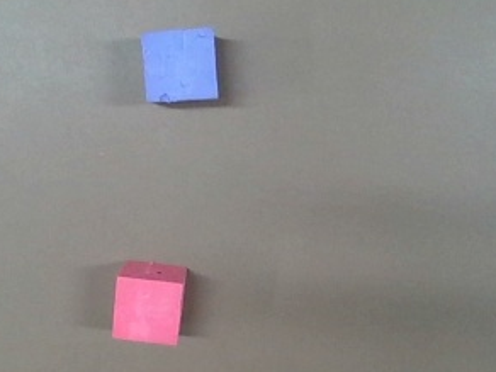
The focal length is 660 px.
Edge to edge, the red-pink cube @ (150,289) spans six centimetres.
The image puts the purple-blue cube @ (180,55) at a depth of fifty-five centimetres.
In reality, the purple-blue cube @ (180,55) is six centimetres wide.
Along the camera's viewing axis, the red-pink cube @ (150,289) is fifty-nine centimetres out.
